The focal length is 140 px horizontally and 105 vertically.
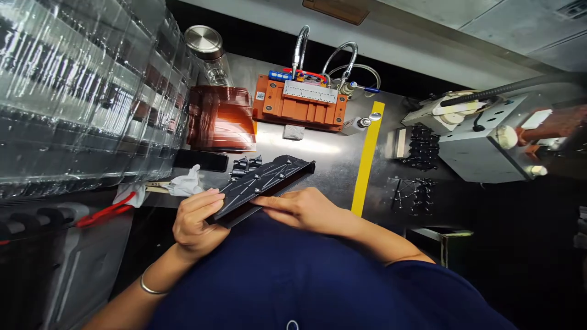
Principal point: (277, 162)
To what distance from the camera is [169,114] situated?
1.134 feet

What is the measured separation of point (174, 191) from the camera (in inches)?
17.07

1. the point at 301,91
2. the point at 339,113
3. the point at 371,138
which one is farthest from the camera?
the point at 371,138

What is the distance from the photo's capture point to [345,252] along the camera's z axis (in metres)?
0.221

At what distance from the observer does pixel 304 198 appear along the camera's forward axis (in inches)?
7.65

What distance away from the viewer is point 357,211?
0.567 meters

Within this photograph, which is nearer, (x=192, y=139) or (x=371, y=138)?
(x=192, y=139)

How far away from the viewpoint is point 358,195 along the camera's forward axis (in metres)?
0.570

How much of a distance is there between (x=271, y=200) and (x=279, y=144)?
1.205ft

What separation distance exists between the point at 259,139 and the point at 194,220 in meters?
0.400

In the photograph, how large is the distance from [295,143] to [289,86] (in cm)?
23.6

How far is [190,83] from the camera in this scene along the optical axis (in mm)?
419

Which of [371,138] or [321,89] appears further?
[371,138]

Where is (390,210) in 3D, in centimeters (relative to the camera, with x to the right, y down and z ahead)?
(46.9, 26.6, 60.0)

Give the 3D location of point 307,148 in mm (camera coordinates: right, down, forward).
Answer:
(114, -70, 547)

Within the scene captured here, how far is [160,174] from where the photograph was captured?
398 mm

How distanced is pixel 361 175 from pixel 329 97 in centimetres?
39.5

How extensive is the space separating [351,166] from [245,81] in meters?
0.567

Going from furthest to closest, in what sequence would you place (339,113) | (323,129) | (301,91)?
(323,129), (339,113), (301,91)

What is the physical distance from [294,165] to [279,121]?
309mm

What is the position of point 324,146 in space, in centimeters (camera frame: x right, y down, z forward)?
(17.9, -8.2, 55.8)

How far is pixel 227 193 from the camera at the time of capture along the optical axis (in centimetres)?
21.2

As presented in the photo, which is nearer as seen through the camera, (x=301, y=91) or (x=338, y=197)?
(x=301, y=91)
